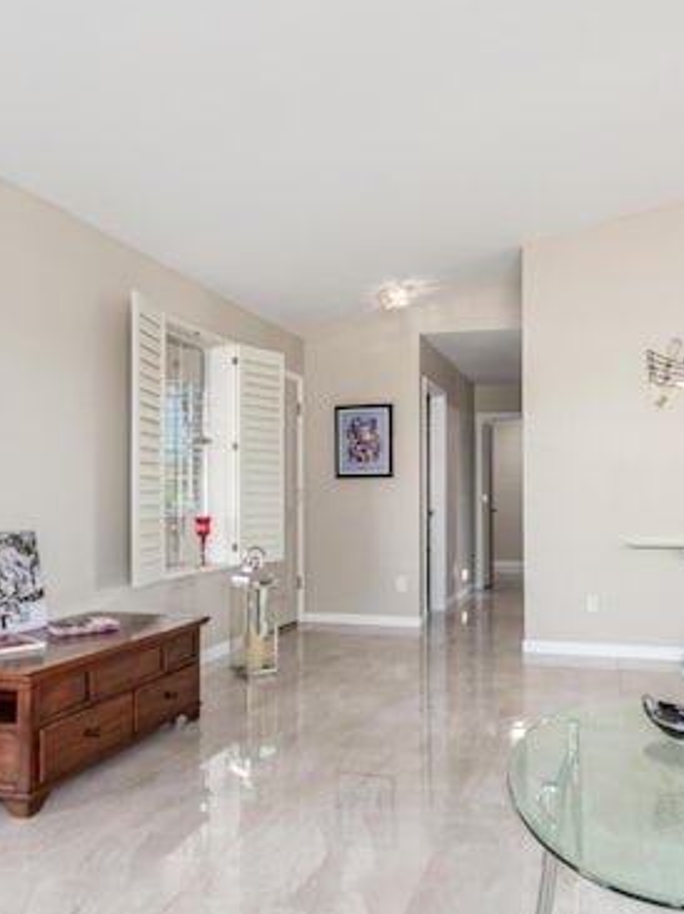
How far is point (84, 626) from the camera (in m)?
3.59
